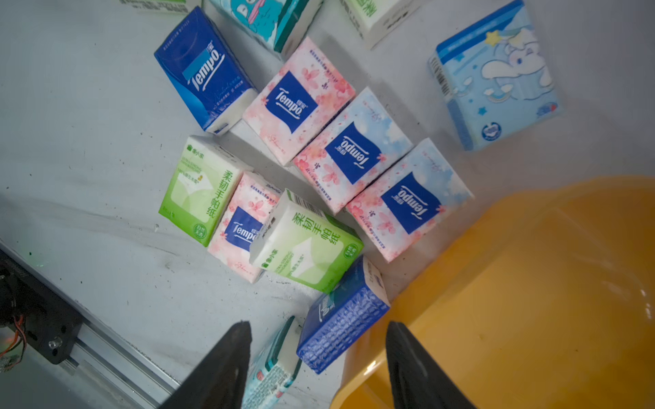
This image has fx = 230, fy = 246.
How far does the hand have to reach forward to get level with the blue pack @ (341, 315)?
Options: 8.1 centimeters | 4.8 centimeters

4.8 centimeters

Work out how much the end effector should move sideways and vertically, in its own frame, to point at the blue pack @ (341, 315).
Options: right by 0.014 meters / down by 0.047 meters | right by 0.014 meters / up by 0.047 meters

right by 0.014 meters / down by 0.047 meters

